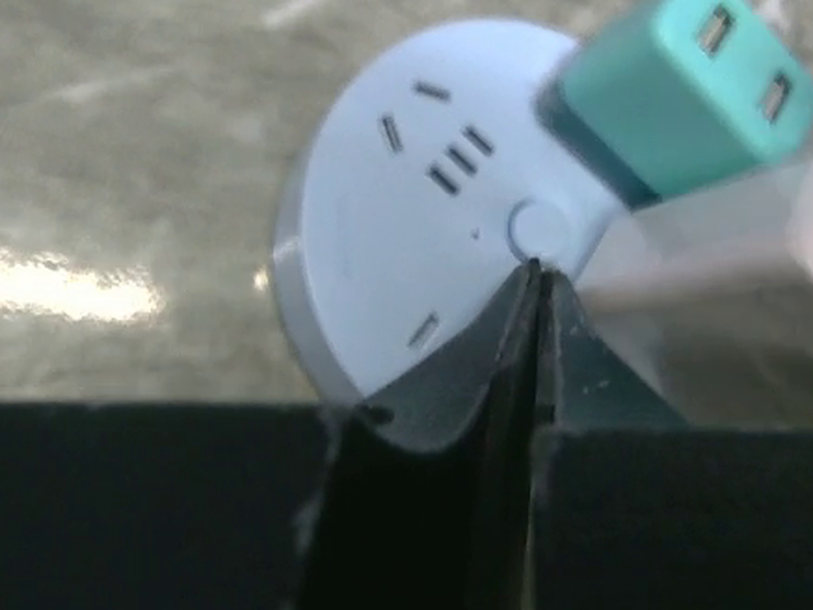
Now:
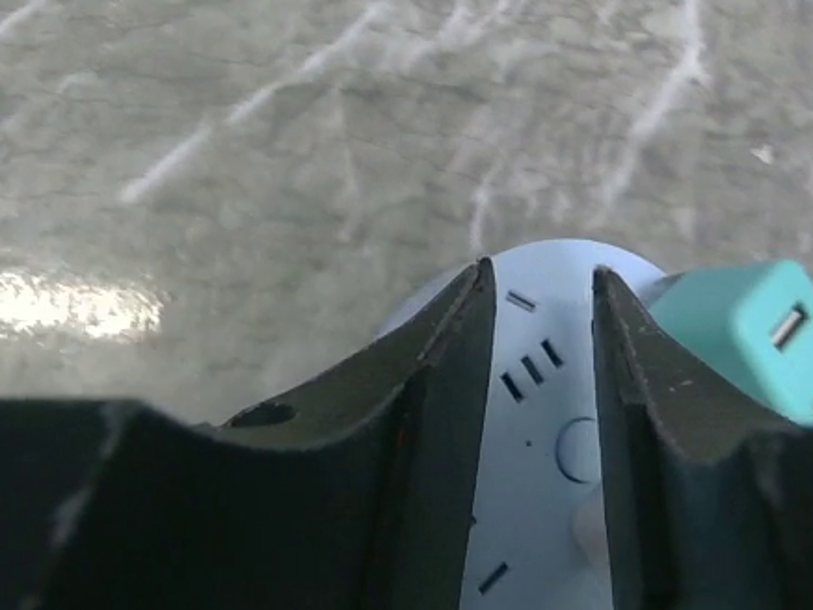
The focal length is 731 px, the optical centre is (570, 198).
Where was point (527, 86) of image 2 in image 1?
out of view
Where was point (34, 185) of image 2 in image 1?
out of view
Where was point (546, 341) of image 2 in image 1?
moved
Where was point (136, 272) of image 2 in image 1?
[271, 91]
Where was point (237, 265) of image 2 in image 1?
hidden
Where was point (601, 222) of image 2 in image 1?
hidden
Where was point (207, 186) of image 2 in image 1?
[340, 28]
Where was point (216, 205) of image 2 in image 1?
[346, 46]
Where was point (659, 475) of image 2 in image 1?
on the gripper
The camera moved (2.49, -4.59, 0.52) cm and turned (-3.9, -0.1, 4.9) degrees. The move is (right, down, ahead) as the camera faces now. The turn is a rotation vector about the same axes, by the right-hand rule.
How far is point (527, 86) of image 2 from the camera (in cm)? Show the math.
Same point in image 1: out of view, so can't triangulate
Depth ≈ 21.8 cm
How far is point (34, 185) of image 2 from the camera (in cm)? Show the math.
Same point in image 1: out of view, so can't triangulate
Depth ≈ 15.2 cm
